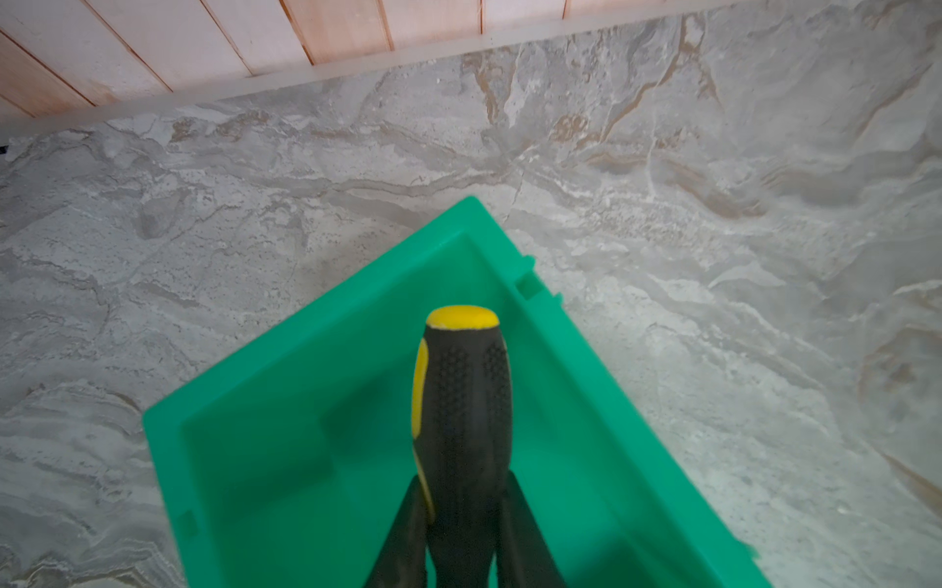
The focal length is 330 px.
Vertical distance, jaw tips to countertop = 6.8 centimeters.
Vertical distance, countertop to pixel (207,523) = 7.9 centimeters.
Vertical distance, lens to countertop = 17.3 centimeters.
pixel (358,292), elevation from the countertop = 7.4 centimeters.
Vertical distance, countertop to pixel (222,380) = 7.8 centimeters.
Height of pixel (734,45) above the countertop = 0.0 centimeters.
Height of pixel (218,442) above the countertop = 7.0 centimeters.
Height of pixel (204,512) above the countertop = 7.9 centimeters.
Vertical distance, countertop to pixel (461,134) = 0.0 centimeters.
